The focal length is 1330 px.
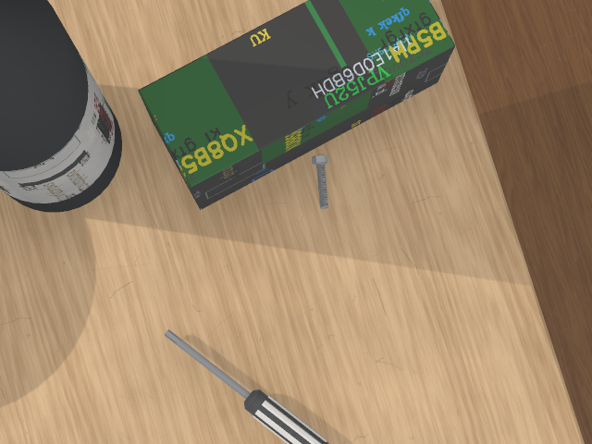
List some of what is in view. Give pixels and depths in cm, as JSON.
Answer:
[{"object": "box", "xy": [292, 88], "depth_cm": 78.5}]

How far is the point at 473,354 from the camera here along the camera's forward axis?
85.8 centimetres

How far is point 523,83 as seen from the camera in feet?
5.47

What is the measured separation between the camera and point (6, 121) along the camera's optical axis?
2.070ft

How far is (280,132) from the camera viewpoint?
0.78 metres

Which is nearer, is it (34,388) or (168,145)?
(168,145)

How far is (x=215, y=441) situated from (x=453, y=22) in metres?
0.95

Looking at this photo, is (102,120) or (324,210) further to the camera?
(324,210)

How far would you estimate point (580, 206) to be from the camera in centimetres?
164.7

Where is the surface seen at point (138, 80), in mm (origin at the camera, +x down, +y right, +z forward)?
(-93, -104, 880)

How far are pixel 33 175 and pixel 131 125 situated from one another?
15.0 centimetres

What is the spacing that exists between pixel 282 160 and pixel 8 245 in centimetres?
18.7

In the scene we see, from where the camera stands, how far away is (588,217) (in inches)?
64.78

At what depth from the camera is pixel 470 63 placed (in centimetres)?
167.0

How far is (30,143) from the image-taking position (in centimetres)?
67.0

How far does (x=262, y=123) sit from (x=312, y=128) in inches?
1.37

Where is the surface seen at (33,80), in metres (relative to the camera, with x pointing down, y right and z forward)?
(-0.067, -0.123, 0.626)
